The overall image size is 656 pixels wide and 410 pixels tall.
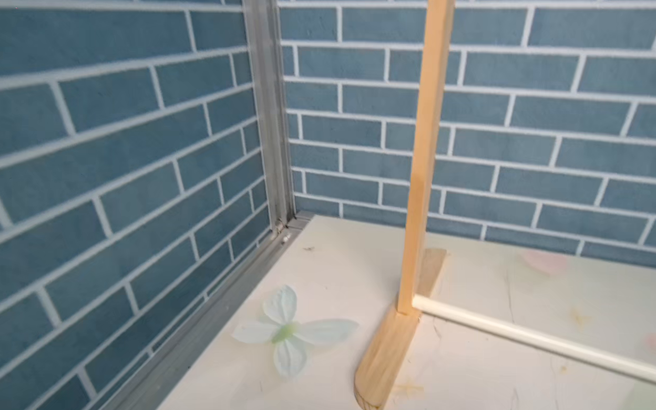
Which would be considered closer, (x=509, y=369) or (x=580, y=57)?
(x=509, y=369)

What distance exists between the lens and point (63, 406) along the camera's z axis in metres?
0.291

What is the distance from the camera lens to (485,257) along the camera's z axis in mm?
420

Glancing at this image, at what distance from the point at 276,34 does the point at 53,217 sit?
32.2 centimetres

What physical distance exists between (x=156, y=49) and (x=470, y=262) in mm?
389

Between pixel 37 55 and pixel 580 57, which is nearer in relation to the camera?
pixel 37 55

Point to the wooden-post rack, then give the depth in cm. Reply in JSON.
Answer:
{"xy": [427, 113], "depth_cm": 25.2}

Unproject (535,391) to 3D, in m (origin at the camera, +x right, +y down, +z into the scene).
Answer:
(0.169, 0.142, 0.264)

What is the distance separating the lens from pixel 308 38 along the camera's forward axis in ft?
1.555

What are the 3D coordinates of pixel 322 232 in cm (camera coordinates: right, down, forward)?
(-0.6, 3.7, 48.6)

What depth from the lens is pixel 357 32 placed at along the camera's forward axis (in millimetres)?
447

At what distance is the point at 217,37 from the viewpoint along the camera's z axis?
41.8 centimetres

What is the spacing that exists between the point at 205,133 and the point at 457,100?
11.93 inches

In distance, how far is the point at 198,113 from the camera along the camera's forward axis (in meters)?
0.403

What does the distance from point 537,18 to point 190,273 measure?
462 millimetres

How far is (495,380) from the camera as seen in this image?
0.276 metres

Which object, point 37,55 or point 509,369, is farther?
point 509,369

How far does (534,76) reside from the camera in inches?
15.58
